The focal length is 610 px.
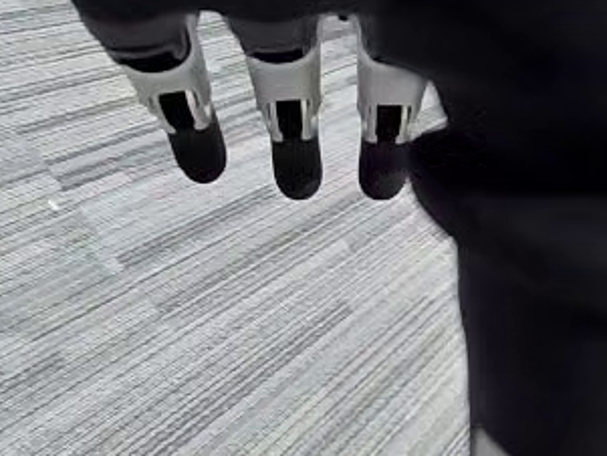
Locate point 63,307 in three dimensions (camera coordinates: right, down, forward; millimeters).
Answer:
(-218, 73, 553)

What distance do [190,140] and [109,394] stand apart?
0.42 meters

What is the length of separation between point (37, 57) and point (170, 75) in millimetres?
621

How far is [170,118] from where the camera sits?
0.513 ft

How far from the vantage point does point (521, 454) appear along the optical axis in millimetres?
69

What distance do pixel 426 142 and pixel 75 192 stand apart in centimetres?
60.2

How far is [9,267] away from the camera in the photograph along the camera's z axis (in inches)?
21.67

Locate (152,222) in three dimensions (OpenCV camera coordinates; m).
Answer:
(-0.159, -0.004, 0.645)

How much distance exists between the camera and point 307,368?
2.089 ft

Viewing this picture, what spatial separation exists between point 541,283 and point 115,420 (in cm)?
52.1

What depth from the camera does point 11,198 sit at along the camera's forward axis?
0.59 metres

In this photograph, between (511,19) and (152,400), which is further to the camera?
(152,400)

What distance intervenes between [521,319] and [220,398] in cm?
54.1

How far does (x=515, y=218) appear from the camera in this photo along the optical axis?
61 mm

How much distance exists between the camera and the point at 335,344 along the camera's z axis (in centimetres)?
67.1

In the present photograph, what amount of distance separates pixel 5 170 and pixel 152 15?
577 millimetres

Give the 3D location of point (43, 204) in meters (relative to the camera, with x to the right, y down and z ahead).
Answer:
(-0.252, -0.021, 0.598)

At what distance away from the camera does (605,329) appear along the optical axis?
0.06m

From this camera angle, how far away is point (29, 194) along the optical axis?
0.60 metres
